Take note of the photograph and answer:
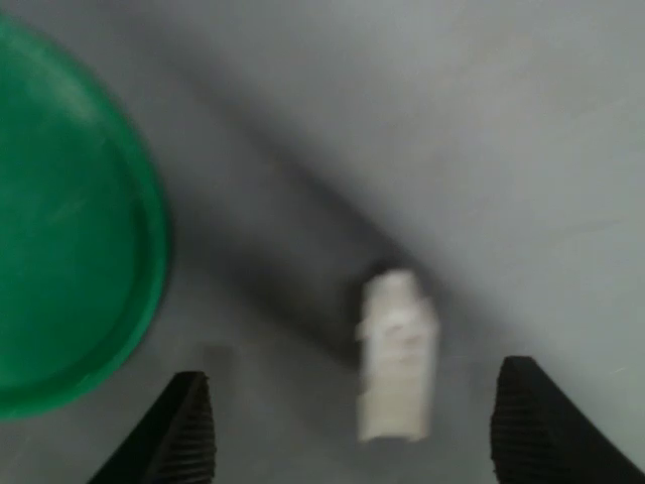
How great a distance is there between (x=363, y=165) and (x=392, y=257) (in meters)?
0.02

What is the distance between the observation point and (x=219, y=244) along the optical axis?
13.4cm

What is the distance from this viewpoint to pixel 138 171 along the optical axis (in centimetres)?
12.4

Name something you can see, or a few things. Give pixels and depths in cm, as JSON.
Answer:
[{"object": "green lid", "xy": [62, 234], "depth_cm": 13.0}, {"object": "white terminal", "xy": [396, 355], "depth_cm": 11.7}]

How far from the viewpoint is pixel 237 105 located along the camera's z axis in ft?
0.40

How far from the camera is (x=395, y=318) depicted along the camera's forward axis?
11.6 cm

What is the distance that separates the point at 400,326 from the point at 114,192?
0.210 feet

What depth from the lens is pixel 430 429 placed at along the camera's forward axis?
150mm

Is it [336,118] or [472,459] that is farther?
[472,459]

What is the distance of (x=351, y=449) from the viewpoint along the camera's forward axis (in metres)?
0.15

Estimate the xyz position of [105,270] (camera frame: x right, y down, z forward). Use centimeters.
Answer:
(-4.7, 0.6, 13.2)

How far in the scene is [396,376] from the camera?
0.389ft

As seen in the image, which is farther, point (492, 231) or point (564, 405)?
point (492, 231)

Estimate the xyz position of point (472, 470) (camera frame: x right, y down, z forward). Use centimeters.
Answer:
(3.7, 5.7, 15.4)

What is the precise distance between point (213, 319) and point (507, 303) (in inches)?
2.63

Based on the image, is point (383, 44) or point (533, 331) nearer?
point (383, 44)

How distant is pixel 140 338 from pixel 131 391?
0.061 feet

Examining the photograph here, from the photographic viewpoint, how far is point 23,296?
0.13 meters
